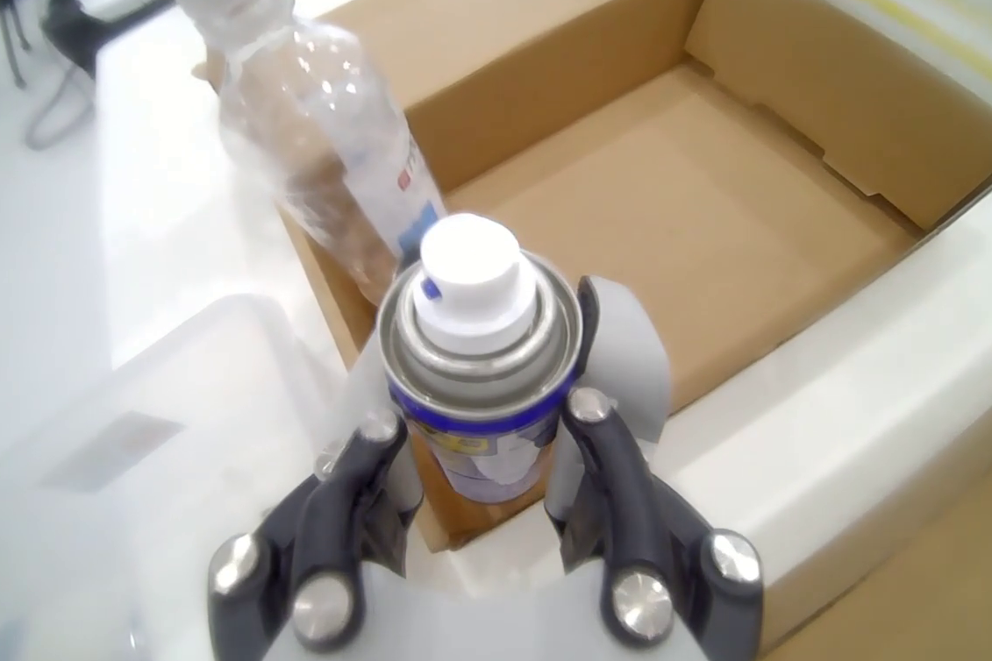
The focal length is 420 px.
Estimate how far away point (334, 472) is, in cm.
7.6
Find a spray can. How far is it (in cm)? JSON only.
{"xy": [479, 328], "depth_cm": 6.9}
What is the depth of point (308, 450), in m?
0.237
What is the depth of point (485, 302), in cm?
6.7
